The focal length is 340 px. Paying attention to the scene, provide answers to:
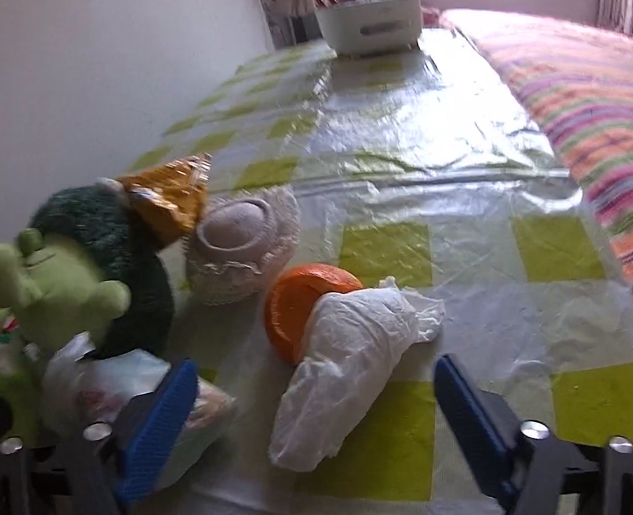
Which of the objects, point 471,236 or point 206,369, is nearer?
point 206,369

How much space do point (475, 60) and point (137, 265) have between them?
1.917ft

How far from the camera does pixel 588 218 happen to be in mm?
178

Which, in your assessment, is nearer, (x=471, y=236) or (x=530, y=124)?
(x=471, y=236)

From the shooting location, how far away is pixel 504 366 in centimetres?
13.3

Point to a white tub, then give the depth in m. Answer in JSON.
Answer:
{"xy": [368, 23], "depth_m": 0.519}

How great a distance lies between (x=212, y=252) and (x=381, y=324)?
10.8 cm

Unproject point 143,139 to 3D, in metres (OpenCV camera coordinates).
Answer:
(-0.415, -0.289, 0.713)

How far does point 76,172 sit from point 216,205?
543 mm

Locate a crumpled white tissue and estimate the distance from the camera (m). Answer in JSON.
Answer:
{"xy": [352, 370], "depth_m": 0.116}

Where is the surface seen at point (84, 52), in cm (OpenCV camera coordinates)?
(-49.0, -44.4, 50.0)

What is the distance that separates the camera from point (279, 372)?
16.1 cm

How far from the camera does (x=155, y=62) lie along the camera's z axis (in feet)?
2.357

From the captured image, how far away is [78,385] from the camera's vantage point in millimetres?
112

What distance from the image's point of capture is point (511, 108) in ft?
1.023

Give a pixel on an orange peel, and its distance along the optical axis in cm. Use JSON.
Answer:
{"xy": [301, 298], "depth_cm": 15.3}

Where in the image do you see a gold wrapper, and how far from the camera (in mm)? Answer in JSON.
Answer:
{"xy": [170, 191], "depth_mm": 173}

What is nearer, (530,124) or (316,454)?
(316,454)

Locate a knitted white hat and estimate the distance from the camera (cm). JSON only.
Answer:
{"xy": [240, 246], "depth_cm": 18.5}

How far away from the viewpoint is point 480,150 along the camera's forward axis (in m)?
0.261

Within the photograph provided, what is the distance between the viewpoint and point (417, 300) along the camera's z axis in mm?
167

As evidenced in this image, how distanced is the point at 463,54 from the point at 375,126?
1.150 feet
